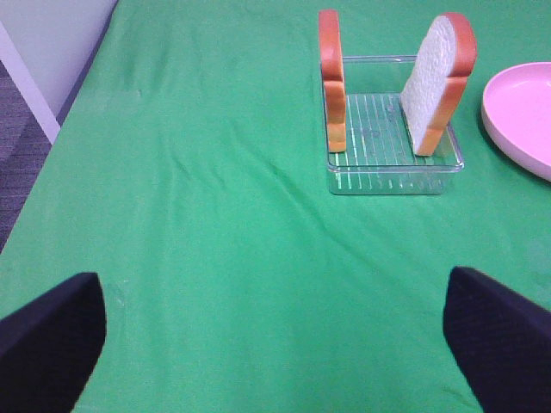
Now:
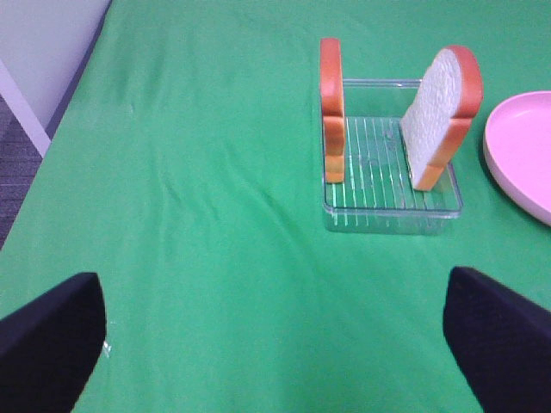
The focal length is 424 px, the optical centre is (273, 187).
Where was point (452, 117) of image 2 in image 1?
[448, 76]
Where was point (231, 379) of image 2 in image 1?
[242, 331]
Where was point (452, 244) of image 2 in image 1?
[455, 204]
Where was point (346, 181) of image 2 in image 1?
[349, 151]
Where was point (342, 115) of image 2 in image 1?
[342, 80]
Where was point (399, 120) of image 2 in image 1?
[398, 95]
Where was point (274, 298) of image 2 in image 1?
[282, 257]
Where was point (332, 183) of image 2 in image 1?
[335, 152]
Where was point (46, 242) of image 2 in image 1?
[59, 214]
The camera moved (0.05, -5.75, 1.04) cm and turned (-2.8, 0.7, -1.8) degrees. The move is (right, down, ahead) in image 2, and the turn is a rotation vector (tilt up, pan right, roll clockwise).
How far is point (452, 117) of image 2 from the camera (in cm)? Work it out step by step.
Same point in image 1: (448, 76)
Lens distortion: small
With the camera's turn undone = (448, 76) rotated by (2.8, -0.7, 1.8) degrees = (448, 60)
Disparity in y = 60 - 117 = -57 px
Pixels from centre = 60 - 187 = -127 px
Depth = (focal length * move down - pixels from centre * move ahead) / disparity = (424 * (-5.75) - (-127) * 1.04) / (-57) = (-2438 - (-132.08)) / (-57) = -2305.92 / (-57) = 40.5 cm
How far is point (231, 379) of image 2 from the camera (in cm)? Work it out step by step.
Same point in image 1: (242, 331)
Lens distortion: small
With the camera's turn undone = (242, 331) rotated by (2.8, -0.7, 1.8) degrees = (233, 307)
Disparity in y = 307 - 379 = -72 px
Pixels from centre = 307 - 187 = 120 px
Depth = (focal length * move down - pixels from centre * move ahead) / disparity = (424 * (-5.75) - 120 * 1.04) / (-72) = (-2438 - 124.8) / (-72) = -2562.8 / (-72) = 35.6 cm
